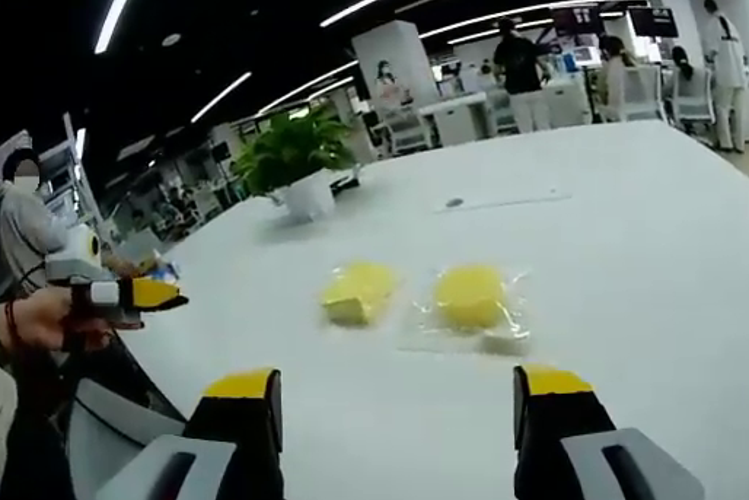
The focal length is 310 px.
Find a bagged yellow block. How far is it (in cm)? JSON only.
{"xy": [360, 289], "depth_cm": 40.1}
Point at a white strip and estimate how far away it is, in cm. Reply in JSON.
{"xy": [246, 75], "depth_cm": 461.4}
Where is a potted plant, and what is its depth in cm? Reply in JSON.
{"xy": [286, 162], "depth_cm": 76.9}
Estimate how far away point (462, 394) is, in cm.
25.5
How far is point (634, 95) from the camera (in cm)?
171.0
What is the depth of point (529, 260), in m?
0.397
